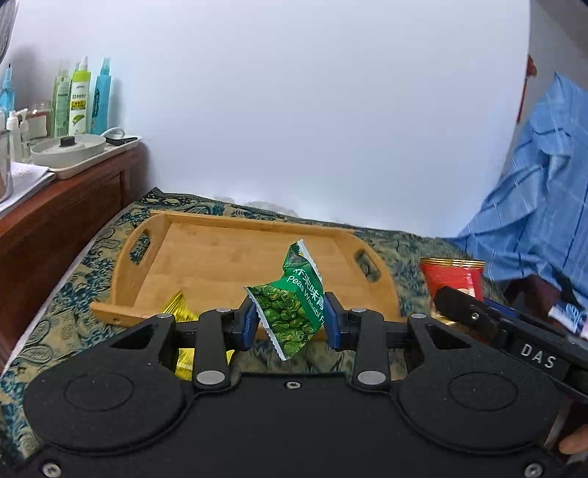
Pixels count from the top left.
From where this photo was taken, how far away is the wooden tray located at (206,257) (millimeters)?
377 mm.

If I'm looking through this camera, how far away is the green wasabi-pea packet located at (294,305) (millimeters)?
135 mm.

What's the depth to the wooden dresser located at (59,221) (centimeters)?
30.0 cm.

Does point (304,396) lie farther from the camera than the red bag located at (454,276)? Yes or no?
No.

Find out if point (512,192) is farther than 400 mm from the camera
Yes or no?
Yes.

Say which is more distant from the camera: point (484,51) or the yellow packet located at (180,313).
Point (484,51).

